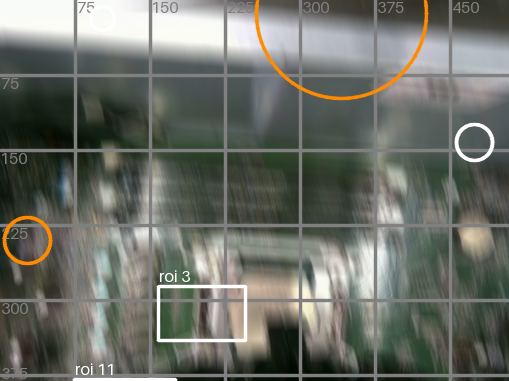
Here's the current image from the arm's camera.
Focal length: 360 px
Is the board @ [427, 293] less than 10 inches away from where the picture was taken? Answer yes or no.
Yes
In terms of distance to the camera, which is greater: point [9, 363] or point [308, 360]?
Point [9, 363]
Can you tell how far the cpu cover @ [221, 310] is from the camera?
Roughly 7.6 inches
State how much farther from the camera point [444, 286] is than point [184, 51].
Roughly 6.0 inches
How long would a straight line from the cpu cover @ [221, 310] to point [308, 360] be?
Roughly 3.5 inches
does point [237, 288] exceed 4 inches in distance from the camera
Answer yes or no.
Yes
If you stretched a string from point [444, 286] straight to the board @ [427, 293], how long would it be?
Roughly 0.4 inches
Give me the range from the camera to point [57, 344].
Roughly 7.7 inches
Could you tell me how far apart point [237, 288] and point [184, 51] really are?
Roughly 6.3 inches
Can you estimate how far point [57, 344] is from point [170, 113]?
Roughly 5.7 inches
